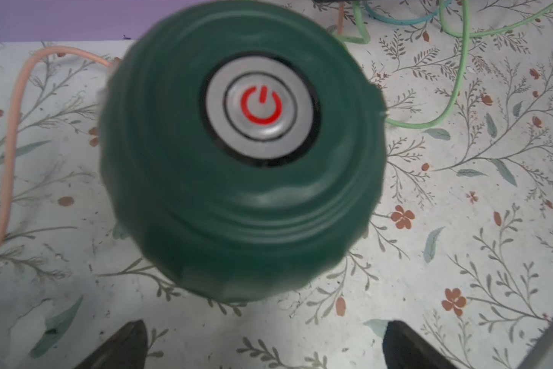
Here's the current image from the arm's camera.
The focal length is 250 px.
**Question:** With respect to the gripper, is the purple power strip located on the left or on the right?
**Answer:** Left.

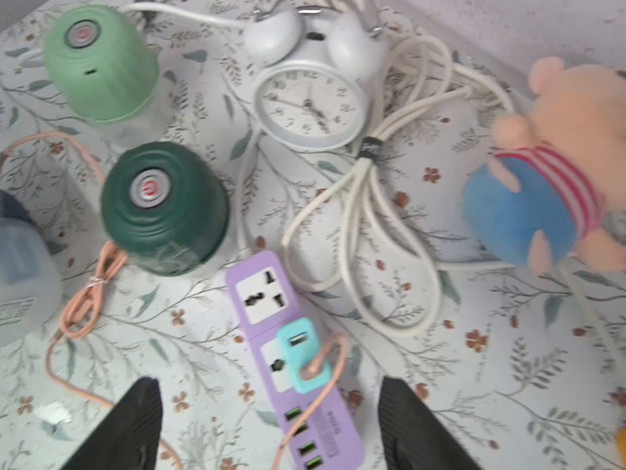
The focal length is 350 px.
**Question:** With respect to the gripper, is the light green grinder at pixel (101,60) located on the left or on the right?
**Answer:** Left.

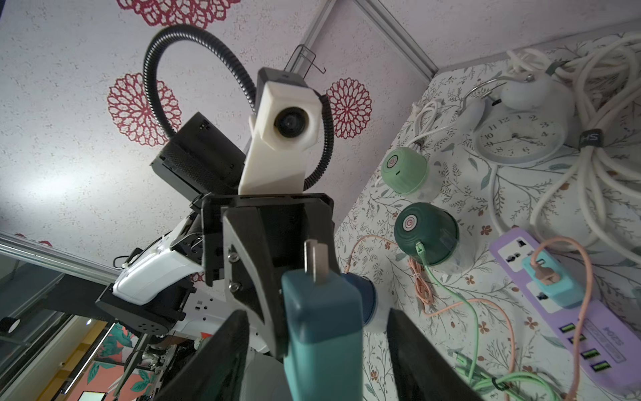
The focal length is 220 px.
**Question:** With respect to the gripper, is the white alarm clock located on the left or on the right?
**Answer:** Right.

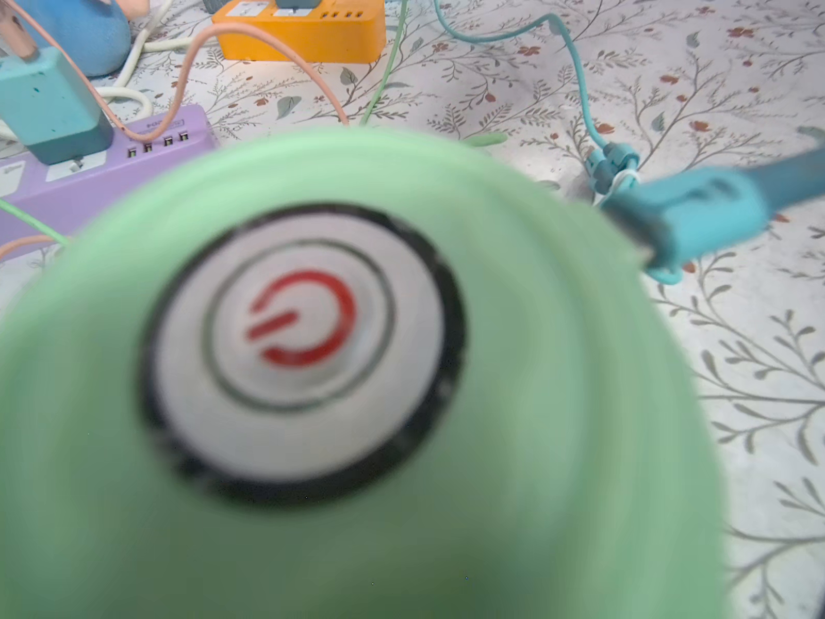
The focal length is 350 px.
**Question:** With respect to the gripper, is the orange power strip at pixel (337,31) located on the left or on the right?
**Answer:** Left.

